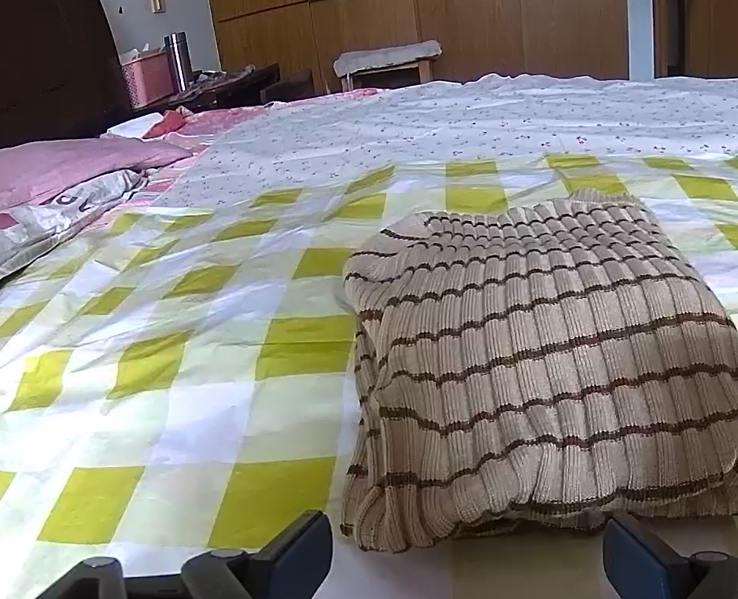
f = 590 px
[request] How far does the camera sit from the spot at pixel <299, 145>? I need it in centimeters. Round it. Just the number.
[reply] 95
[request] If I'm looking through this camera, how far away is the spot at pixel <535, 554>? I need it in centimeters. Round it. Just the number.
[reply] 21
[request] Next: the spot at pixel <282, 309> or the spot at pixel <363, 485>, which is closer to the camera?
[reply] spot at pixel <363, 485>
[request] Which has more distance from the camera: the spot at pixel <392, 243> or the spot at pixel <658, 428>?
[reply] spot at pixel <392, 243>
